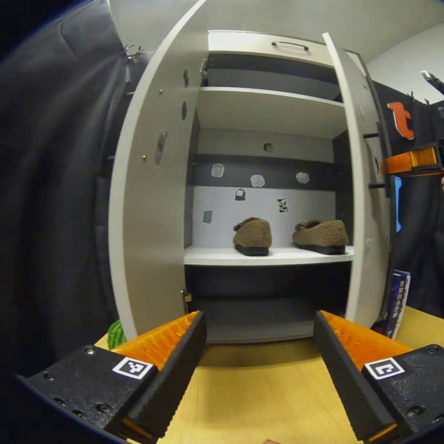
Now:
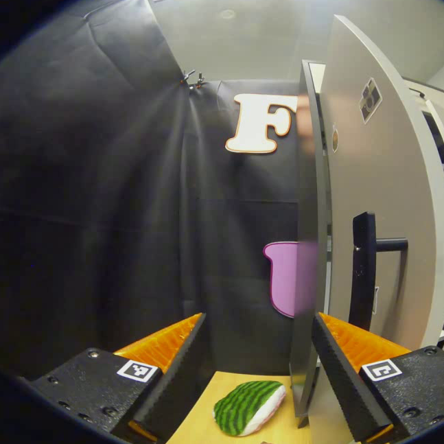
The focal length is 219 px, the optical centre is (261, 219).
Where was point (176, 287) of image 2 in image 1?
[90, 215]
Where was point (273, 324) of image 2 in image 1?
hidden
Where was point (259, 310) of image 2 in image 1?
hidden
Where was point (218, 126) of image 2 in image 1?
hidden
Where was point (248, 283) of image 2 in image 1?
hidden
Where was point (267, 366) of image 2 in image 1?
hidden
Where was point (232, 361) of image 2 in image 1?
hidden
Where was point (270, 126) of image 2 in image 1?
hidden
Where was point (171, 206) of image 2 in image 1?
[93, 149]
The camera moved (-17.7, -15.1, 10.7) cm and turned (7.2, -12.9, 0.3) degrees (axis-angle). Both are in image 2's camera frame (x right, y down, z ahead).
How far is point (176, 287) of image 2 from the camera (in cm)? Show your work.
Same point in image 1: (90, 215)
Lens distortion: too large to triangulate
Depth by eye: about 56.3 cm
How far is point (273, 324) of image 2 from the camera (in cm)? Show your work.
Same point in image 1: hidden, so can't triangulate
Depth by eye: about 64.7 cm
